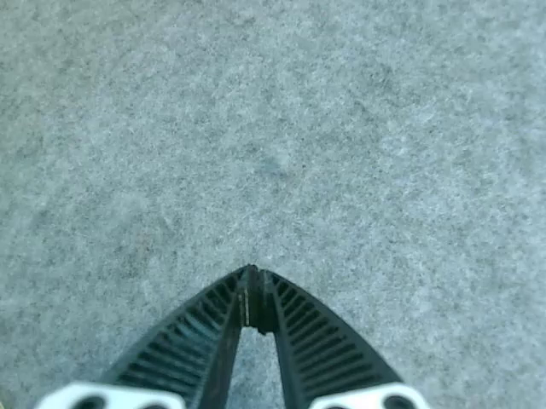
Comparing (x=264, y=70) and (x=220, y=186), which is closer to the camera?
(x=220, y=186)

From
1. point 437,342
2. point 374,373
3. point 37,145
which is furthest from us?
point 37,145

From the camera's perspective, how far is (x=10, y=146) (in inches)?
8.61

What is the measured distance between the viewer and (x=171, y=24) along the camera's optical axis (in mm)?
235

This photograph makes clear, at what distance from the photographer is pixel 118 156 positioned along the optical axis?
203 mm

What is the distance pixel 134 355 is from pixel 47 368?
11.4 centimetres

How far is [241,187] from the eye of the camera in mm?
183

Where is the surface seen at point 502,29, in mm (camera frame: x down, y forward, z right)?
(-87, 191, 109)

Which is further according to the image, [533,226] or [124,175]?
[124,175]

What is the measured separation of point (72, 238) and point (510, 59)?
0.228m

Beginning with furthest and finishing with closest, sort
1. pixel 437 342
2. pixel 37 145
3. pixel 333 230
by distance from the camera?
pixel 37 145 > pixel 333 230 > pixel 437 342

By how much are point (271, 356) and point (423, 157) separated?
0.108m

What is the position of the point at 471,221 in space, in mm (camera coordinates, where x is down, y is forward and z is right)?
(7, 158, 77)

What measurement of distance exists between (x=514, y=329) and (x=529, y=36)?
0.461 ft

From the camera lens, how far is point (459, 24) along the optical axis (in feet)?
0.645

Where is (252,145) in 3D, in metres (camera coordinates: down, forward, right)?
(-0.030, 0.191, -0.015)

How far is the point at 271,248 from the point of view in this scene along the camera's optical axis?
16.9 cm

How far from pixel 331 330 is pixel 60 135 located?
0.194 meters

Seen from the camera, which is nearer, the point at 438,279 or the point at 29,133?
the point at 438,279

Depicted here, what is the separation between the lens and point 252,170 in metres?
0.185

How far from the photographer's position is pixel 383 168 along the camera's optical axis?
0.573 feet

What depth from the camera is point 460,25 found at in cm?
19.6

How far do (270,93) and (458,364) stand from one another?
149 millimetres
